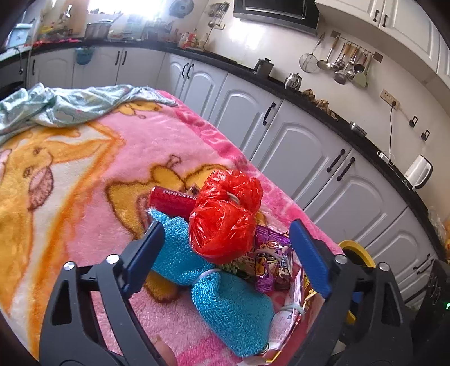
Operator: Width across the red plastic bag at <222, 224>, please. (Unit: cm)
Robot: 4.6 cm
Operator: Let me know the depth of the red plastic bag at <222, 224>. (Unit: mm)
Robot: 112 mm
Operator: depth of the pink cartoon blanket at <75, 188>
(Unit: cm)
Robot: 16.0 cm
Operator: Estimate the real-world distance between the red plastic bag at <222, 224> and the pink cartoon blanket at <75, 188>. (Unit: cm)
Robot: 19.6 cm
